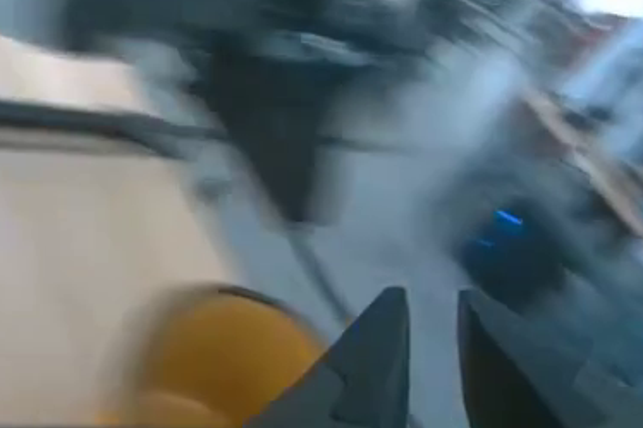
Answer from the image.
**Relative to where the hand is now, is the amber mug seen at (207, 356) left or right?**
left

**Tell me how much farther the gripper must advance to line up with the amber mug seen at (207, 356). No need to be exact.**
approximately 5in

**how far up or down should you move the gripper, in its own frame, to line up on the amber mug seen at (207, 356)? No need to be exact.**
down by 4in

